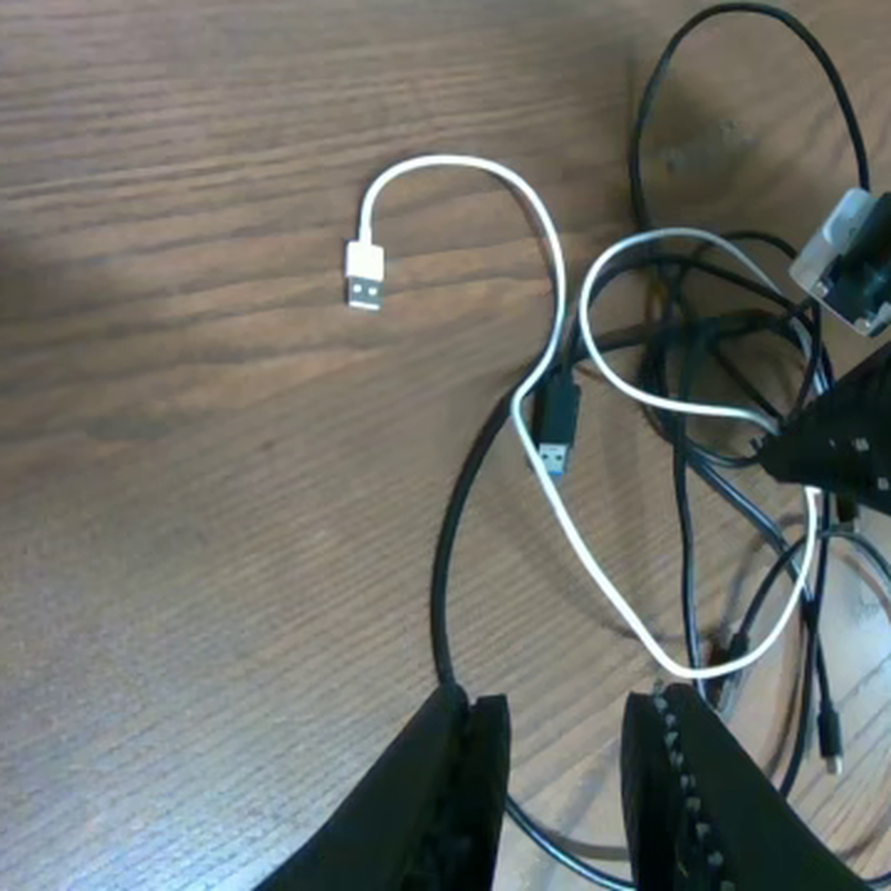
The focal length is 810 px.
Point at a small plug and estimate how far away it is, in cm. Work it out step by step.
Pixel: (367, 256)
Edge pixels: (363, 243), (363, 308)
Apparent size = 308 − 243 = 65 px
Physical size ≈ 2.6 cm
Distance from the camera = focal length × physical size ÷ apparent size = 810 × 2.6 ÷ 65 = 32.4 cm
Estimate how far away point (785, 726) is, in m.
0.373
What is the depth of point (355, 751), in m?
0.269
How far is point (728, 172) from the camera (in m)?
0.462
